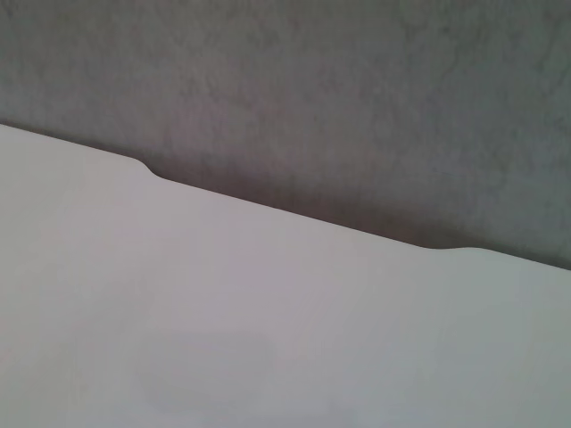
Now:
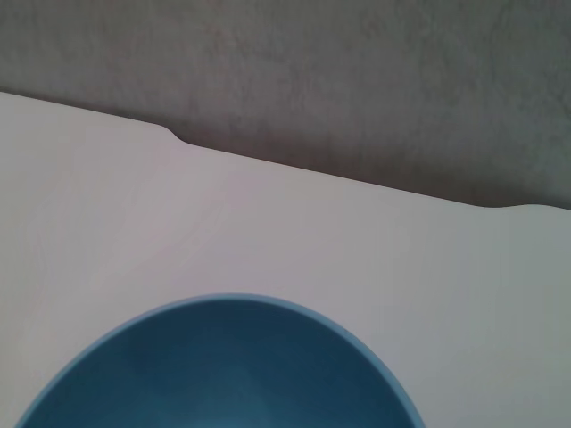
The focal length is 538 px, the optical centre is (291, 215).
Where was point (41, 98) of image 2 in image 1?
[23, 126]
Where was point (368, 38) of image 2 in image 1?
[327, 93]
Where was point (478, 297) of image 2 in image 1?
[415, 331]
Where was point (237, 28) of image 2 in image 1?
[210, 75]
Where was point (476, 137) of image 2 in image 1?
[422, 184]
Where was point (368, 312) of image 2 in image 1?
[315, 342]
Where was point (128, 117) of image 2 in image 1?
[106, 148]
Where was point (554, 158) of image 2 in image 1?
[490, 205]
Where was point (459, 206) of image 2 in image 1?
[406, 245]
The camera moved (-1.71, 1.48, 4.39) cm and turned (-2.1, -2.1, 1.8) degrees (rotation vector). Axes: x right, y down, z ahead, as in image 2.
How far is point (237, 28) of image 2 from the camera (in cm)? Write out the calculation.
Same point in image 1: (210, 75)
Lens distortion: small
Without the rotation = (210, 75) rotated by (2.1, 2.1, -1.8) degrees = (225, 57)
Disparity in y = 57 - 28 = 29 px
Pixels from centre = 57 - 215 = -158 px
Depth = (focal length · move down - pixels from centre · move ahead) / disparity = (538 · 1.48 - (-158) · 4.39) / 29 = (796.24 - (-693.62)) / 29 = 1489.86 / 29 = 51.4 cm
